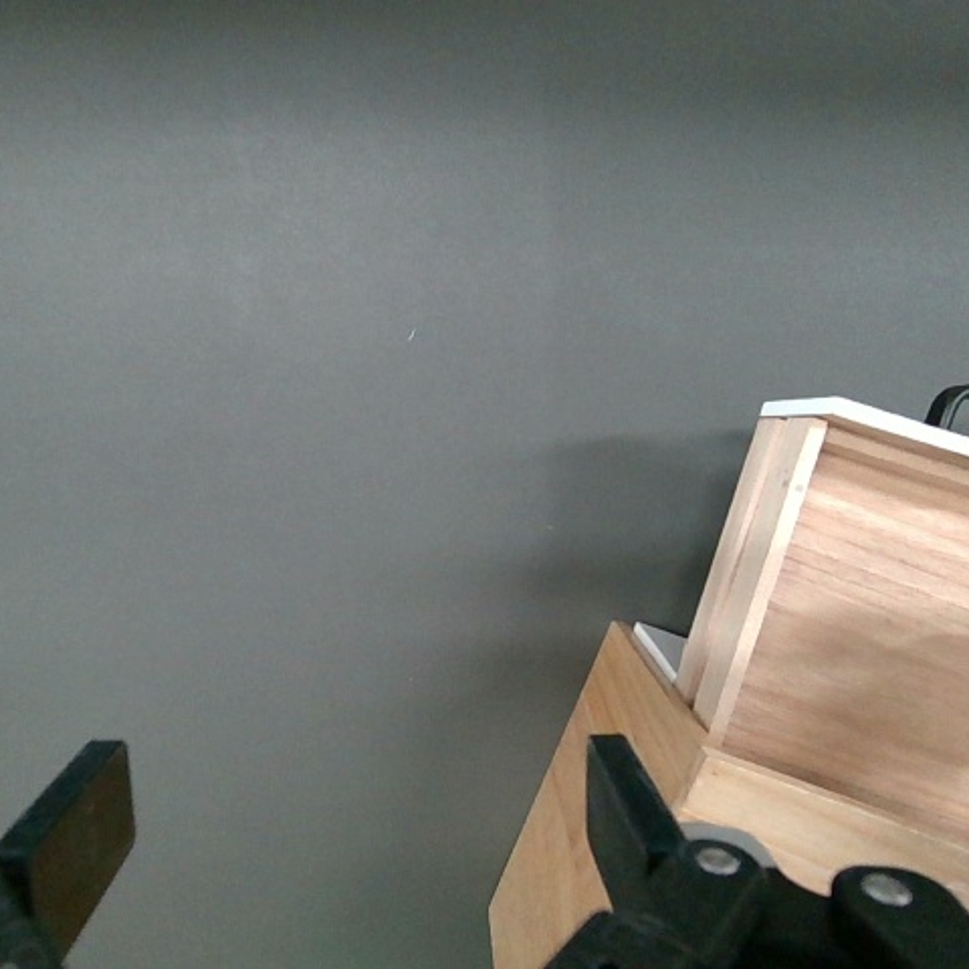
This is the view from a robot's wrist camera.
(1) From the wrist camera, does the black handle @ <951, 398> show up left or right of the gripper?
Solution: Right
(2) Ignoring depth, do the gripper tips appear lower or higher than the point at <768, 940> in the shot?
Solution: Higher
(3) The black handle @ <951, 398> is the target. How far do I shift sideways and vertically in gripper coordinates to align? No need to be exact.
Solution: 30 cm right, then 9 cm up
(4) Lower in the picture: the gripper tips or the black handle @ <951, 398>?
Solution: The gripper tips
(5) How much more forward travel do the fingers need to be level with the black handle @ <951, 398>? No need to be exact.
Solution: Approx. 26 cm
